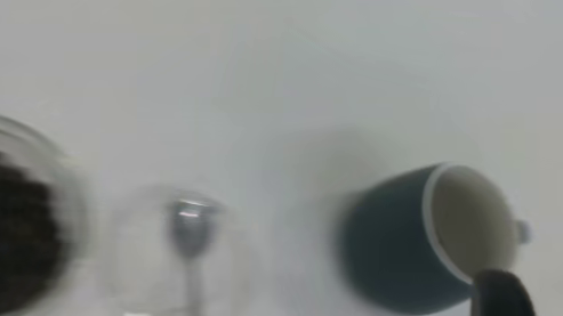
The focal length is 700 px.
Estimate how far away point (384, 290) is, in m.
0.44
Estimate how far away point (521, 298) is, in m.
0.11
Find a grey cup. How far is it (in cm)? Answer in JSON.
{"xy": [409, 242], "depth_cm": 40.8}
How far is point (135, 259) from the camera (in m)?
0.40
